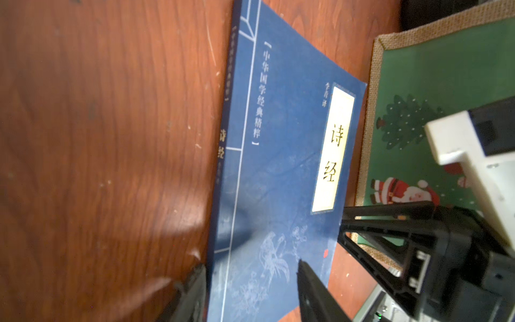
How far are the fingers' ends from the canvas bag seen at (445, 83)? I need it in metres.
around 0.222 m
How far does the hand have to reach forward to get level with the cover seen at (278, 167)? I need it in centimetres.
around 3.6 cm
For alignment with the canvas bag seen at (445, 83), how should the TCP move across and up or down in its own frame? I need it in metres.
right by 0.174 m / up by 0.076 m
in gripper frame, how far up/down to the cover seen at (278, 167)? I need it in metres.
up by 0.036 m
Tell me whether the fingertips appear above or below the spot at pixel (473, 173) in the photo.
below
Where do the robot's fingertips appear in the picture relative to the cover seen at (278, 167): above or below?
below
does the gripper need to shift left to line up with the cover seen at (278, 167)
no
